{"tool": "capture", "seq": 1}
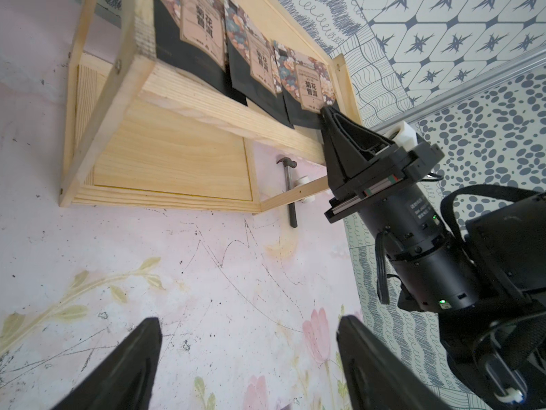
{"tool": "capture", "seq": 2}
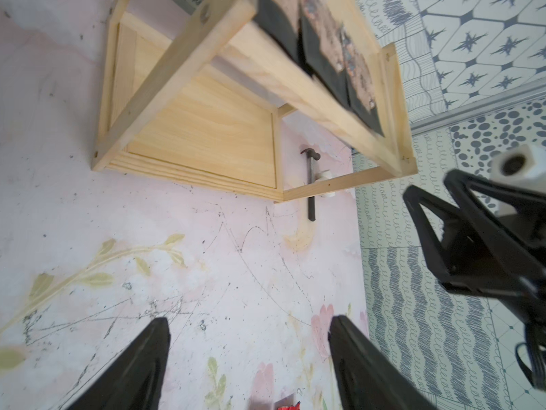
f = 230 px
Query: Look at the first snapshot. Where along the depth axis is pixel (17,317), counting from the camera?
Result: roughly 7.2 inches
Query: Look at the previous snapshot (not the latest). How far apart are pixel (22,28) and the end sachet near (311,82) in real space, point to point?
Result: roughly 13.4 inches
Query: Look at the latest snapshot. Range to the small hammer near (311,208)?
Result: roughly 21.3 inches
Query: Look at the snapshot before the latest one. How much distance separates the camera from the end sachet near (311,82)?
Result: roughly 10.4 inches
